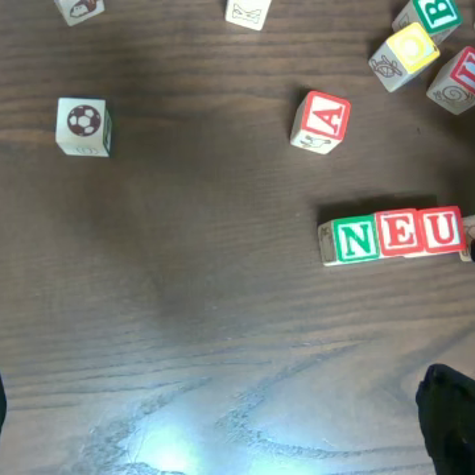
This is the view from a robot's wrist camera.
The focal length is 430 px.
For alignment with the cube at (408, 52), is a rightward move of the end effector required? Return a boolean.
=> True
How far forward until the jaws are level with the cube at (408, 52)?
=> Approximately 0.254 m.
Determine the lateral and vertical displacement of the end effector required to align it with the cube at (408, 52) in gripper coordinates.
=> Right: 0.141 m, up: 0.058 m.
